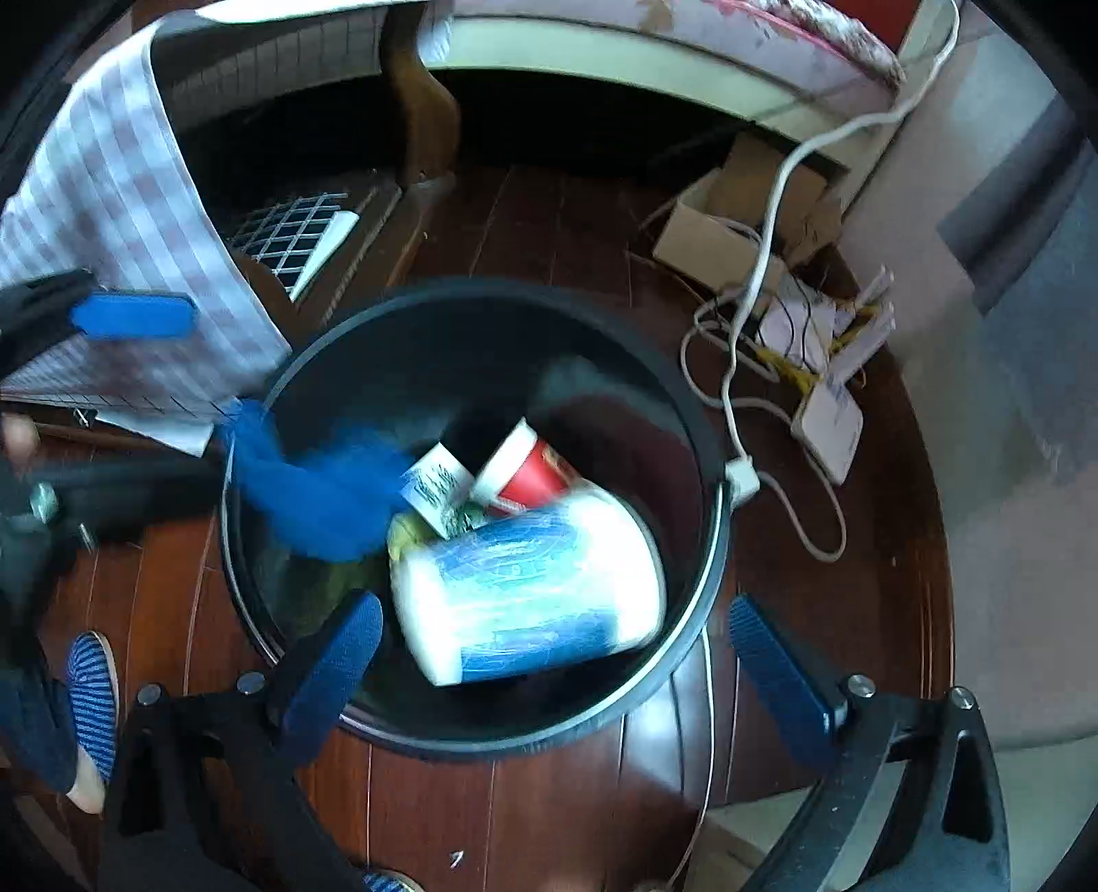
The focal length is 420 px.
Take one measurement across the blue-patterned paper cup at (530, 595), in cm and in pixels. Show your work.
Actual size ≈ 5.7 cm
Opposite edges: (502, 519), (557, 667)
Size in pixels = √((557 - 502)² + (667 - 519)²) = 158 px
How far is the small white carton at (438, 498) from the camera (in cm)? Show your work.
Actual size ≈ 5.3 cm
Opposite edges: (421, 516), (467, 470)
Size in pixels = √((467 - 421)² + (516 - 470)²) = 65 px
Depth = focal length × actual size / size in pixels = 420 × 5.3 / 65 = 34.2 cm
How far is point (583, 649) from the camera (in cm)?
13.9
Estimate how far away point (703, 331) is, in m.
0.552
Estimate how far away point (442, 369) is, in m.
0.275
